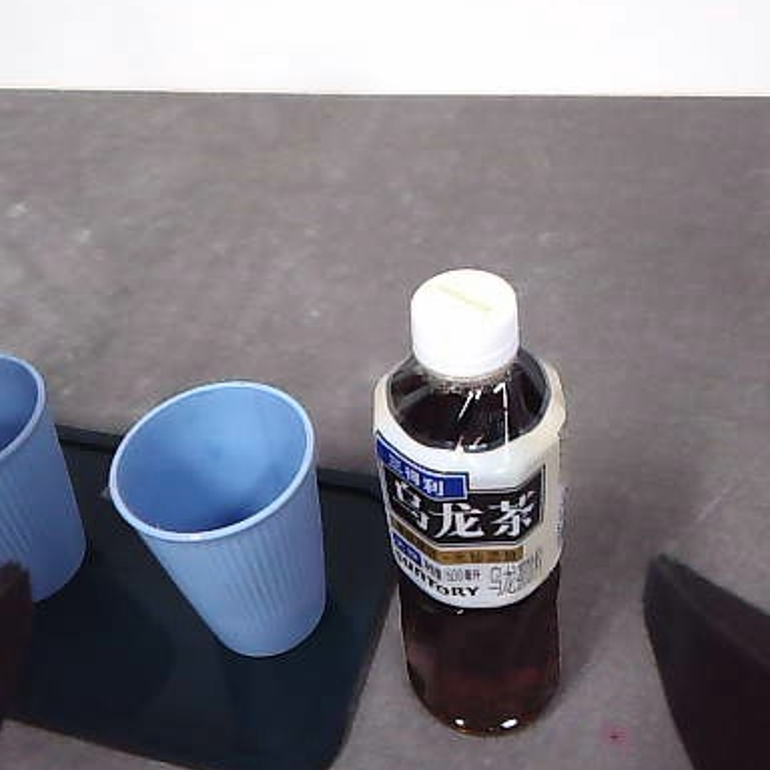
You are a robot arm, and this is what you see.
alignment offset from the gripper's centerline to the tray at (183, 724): left 2.6 in; down 8.4 in
